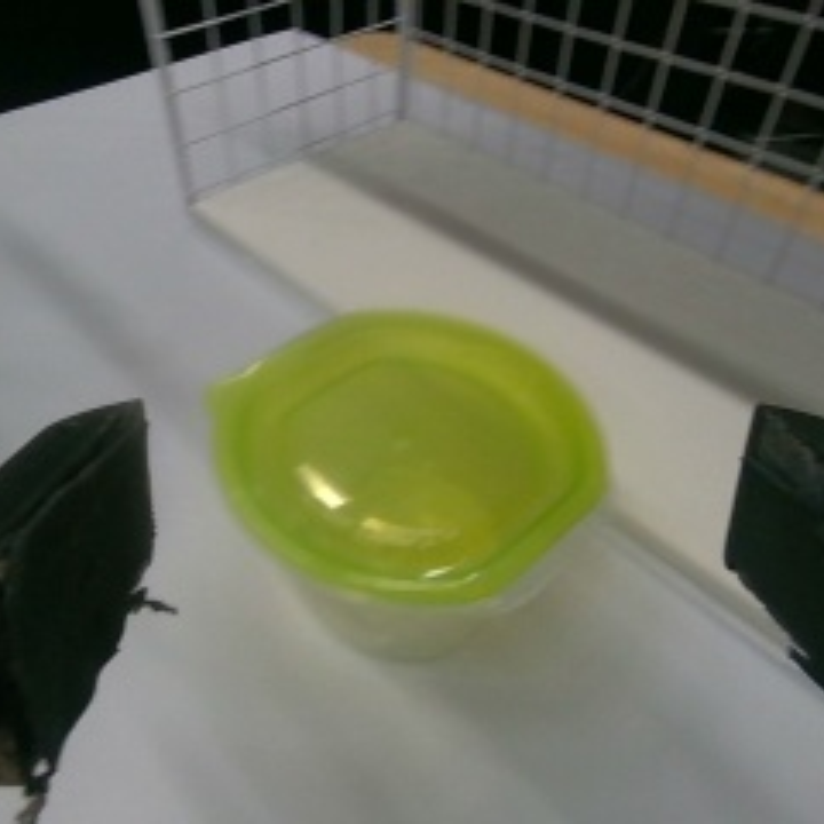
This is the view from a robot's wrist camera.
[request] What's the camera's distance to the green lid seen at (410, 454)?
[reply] Approximately 20.8 centimetres.
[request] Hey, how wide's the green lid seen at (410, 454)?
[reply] I'd say 10.3 centimetres.
